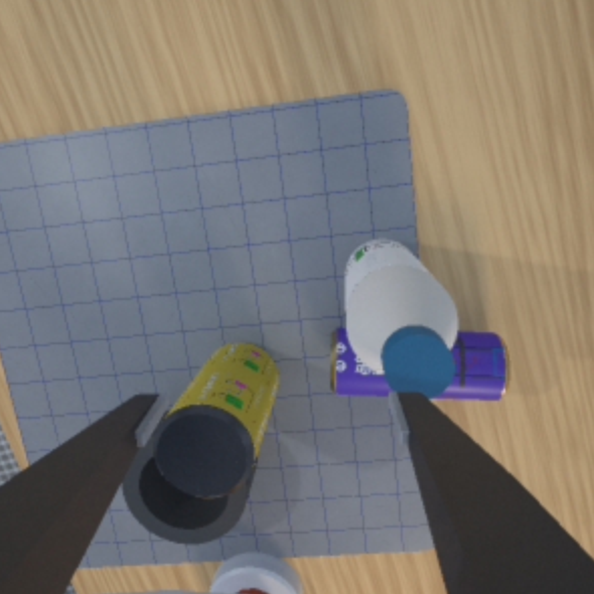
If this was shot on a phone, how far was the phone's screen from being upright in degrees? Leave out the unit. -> 74
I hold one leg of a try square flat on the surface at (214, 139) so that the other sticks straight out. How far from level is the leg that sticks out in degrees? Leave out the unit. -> 90
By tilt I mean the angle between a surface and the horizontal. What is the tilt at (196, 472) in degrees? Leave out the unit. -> 0
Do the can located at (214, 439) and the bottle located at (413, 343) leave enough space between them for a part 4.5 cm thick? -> yes
